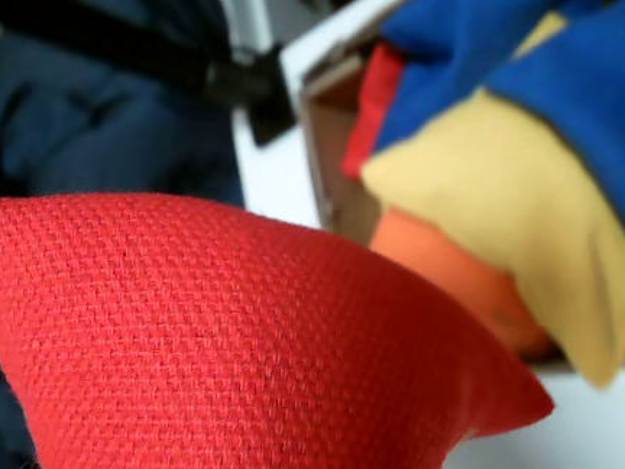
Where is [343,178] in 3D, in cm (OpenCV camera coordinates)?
(1.5, -2.7, 24.6)

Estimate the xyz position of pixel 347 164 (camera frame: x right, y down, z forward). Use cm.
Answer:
(1.7, -3.4, 24.8)

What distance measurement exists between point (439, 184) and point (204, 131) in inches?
13.10

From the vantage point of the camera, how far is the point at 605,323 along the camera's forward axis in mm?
157

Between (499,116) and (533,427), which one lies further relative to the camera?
(533,427)

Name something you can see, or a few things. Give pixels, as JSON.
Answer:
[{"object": "box", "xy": [300, 58]}, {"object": "red bag", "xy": [220, 384]}]

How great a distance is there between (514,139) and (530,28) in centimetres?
6.5

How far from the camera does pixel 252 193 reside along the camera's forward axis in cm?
34.5

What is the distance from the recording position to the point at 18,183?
53.8cm

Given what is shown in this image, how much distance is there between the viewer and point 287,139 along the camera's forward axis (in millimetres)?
330

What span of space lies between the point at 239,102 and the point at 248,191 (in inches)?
2.50

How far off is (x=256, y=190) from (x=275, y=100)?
6.2cm

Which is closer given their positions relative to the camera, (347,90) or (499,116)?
(499,116)

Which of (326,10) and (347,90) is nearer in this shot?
(347,90)

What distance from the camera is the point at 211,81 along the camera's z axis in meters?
0.292

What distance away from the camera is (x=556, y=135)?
15.9 centimetres

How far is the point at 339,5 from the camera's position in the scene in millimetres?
872

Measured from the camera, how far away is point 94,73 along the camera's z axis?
1.761 feet
